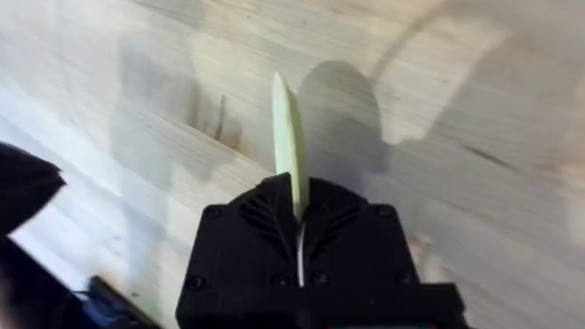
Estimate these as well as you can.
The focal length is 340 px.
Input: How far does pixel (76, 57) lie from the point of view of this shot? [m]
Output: Estimated at 0.391 metres.
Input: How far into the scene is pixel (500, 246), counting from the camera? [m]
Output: I'd estimate 0.241 metres.
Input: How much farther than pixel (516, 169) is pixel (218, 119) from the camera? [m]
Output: About 0.099 metres.
